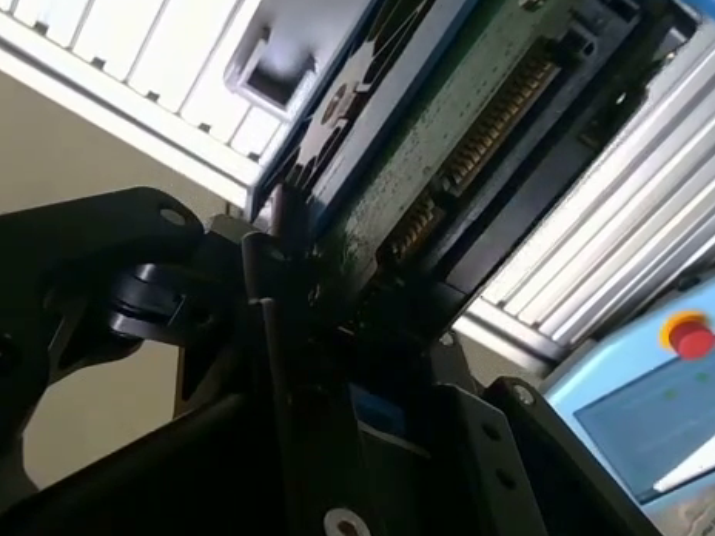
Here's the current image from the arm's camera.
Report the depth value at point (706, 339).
about 47.5 centimetres
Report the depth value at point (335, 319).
about 11.0 centimetres
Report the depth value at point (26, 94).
about 39.9 centimetres
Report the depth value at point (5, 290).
about 7.1 centimetres
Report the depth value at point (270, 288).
about 10.3 centimetres
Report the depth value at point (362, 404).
about 10.5 centimetres
